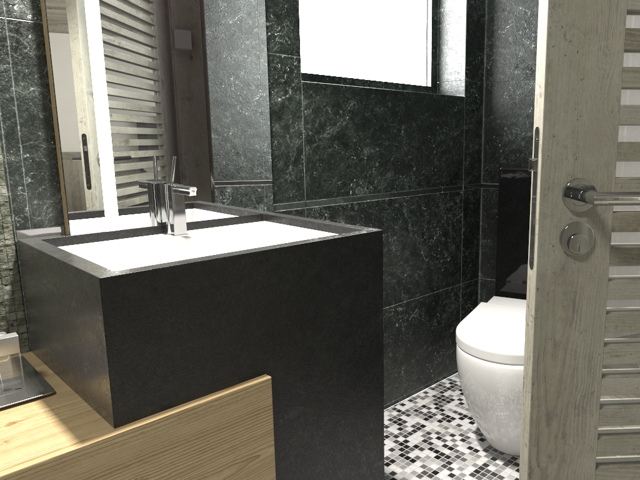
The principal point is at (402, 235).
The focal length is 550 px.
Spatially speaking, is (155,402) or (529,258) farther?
(155,402)

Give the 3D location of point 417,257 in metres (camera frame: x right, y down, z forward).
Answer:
(0.08, 0.11, 2.75)

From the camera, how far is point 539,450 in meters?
1.09

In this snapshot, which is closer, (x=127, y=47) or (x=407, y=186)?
(x=127, y=47)

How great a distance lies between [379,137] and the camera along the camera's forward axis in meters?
2.45

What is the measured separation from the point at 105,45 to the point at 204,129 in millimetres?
365

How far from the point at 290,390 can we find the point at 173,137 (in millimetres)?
880

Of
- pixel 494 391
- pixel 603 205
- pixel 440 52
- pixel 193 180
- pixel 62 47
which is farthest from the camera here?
pixel 440 52

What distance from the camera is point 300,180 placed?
2163 mm

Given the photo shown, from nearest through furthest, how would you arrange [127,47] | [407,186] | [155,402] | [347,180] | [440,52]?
[155,402], [127,47], [347,180], [407,186], [440,52]

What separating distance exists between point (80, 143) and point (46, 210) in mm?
211

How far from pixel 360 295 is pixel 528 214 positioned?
140 cm

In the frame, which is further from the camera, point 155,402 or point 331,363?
point 331,363

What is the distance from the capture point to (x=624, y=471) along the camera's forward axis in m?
1.11

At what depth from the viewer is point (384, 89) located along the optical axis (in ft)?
8.02

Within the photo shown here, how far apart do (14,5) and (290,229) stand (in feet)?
3.19

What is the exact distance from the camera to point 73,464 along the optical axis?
3.48 feet

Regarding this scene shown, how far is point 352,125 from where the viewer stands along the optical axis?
2.33 m

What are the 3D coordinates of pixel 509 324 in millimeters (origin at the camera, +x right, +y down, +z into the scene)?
(462, 380, 2355)

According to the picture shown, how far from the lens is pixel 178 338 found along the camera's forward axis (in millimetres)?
1214

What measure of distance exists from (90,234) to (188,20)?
0.72 metres

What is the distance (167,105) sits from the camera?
1.70 m

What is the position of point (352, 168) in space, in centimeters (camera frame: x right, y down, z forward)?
(-21, -29, 236)
